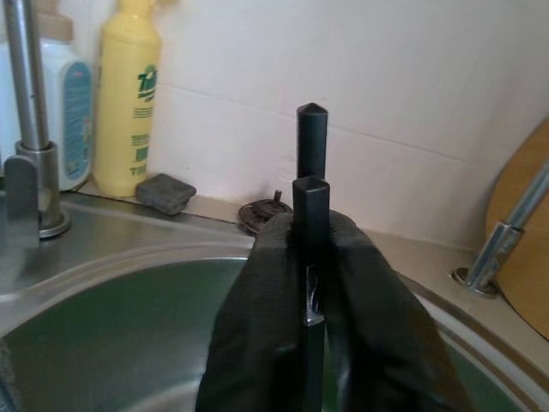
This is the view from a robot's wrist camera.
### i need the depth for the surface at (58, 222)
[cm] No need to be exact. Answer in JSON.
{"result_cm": 29}

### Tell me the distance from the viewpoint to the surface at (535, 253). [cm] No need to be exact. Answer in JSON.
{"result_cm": 36}

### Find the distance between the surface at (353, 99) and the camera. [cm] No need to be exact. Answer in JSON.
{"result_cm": 38}

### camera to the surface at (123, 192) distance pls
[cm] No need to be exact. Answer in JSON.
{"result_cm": 35}

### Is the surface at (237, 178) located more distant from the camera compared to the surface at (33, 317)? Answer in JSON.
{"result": true}

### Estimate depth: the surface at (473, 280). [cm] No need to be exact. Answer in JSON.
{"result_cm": 39}

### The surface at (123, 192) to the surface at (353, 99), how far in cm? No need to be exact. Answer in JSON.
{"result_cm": 27}

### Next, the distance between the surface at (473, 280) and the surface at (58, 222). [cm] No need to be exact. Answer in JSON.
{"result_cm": 42}

